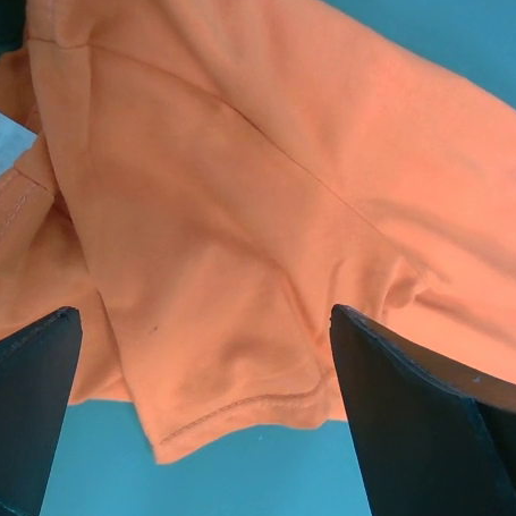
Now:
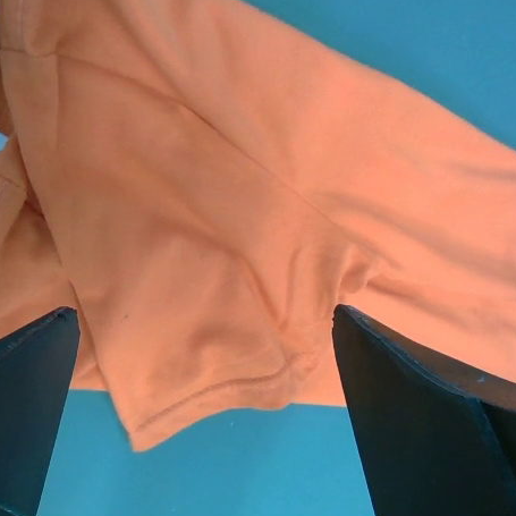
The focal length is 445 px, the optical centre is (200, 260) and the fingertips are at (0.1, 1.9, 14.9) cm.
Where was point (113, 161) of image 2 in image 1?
[148, 162]
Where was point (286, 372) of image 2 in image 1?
[321, 389]
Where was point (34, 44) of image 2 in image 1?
[65, 34]
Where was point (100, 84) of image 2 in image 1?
[136, 78]
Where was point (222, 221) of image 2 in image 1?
[261, 229]
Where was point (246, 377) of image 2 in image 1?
[279, 393]
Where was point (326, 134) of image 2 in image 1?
[379, 136]
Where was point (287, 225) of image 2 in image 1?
[331, 234]
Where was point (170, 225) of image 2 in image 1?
[206, 232]
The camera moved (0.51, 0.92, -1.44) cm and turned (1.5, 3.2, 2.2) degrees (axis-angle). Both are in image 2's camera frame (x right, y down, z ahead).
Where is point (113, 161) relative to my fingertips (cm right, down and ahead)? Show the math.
Match in image 1: (148, 162)
Lens distortion: small
Corrected for the turn = (148, 162) rotated by (-1.5, -3.2, -2.2) degrees = (119, 176)
Parallax in y = 176 - 161 = 15 px
Pixels from centre = 176 - 260 = -84 px
Depth = (focal length * move down - pixels from centre * move ahead) / parallax = (445 * 0.92 - (-84) * (-1.44)) / 15 = (409.4 - 120.96) / 15 = 288.44 / 15 = 19.2 cm
Right of the camera = (x - centre x) * depth / focal length = (113 - 200) * 19.2 / 445 = -3.8 cm
Down from the camera = (y - centre y) * depth / focal length = (161 - 260) * 19.2 / 445 = -4.3 cm
Offset = (right, down, depth) - fingertips = (-3.8, -4.3, 19.2) - (0.1, 1.9, 14.9) = (-3.9, -6.2, 4.3) cm
Between the fingers? no
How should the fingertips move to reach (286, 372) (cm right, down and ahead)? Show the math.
Match in image 1: (321, 389)
Lens distortion: small
Corrected for the turn = (321, 389) rotated by (-1.5, -3.2, -2.2) degrees = (301, 396)
Parallax in y = 396 - 372 = 24 px
Pixels from centre = 396 - 260 = 136 px
Depth = (focal length * move down - pixels from centre * move ahead) / parallax = (445 * 0.92 - 136 * (-1.44)) / 24 = (409.4 - (-195.84)) / 24 = 605.24 / 24 = 25.2 cm
Right of the camera = (x - centre x) * depth / focal length = (286 - 200) * 25.2 / 445 = 4.9 cm
Down from the camera = (y - centre y) * depth / focal length = (372 - 260) * 25.2 / 445 = 6.3 cm
Offset = (right, down, depth) - fingertips = (4.9, 6.3, 25.2) - (0.1, 1.9, 14.9) = (4.8, 4.4, 10.3) cm
Between the fingers? no
